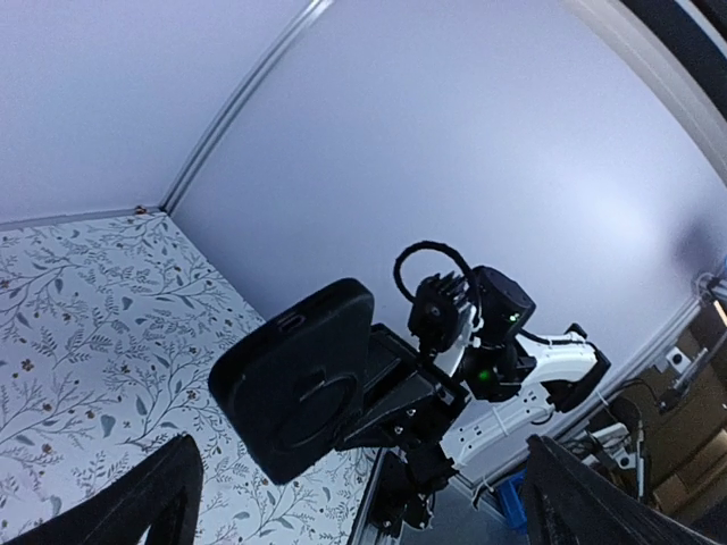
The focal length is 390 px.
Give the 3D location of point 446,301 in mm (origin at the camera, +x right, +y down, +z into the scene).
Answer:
(55, 22, 241)

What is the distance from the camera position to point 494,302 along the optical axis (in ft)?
1.04

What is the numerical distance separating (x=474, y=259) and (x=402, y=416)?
519 millimetres

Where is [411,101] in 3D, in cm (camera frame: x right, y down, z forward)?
(10.2, -32.5, 70.8)

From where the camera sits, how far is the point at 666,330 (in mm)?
654

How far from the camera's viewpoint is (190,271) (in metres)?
0.73

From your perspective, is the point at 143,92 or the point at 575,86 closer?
the point at 143,92

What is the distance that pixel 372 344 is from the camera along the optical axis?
29.3 centimetres

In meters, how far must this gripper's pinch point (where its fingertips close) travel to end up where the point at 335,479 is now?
0.57

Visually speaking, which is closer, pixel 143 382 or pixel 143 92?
pixel 143 382

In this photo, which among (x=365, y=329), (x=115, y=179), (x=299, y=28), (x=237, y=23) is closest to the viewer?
(x=365, y=329)

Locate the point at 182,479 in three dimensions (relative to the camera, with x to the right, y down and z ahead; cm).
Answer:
(-4.5, 5.4, 8.1)

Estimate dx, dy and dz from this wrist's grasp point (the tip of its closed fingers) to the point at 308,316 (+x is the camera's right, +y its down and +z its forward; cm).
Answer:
(-1.9, -3.4, 4.4)

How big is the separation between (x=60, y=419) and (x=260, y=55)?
751mm

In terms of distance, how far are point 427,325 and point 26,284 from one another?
1.760ft

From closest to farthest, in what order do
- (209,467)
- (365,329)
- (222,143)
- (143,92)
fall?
(365,329), (209,467), (143,92), (222,143)

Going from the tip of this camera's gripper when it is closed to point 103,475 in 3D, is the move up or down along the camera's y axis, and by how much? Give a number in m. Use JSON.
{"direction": "down", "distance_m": 0.178}

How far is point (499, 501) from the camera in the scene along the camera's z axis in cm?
83.5

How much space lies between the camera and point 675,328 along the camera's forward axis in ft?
2.10

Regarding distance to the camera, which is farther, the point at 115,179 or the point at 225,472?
the point at 115,179

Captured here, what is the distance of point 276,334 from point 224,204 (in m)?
0.78

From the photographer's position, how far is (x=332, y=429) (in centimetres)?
21.2

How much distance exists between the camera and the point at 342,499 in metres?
0.55

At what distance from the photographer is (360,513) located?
54.7 cm

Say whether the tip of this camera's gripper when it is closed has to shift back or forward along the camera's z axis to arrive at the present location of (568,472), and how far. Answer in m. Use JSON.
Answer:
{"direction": "back", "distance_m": 0.024}

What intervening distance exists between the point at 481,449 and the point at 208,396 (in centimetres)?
43.2

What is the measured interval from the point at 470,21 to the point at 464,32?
3.1 centimetres
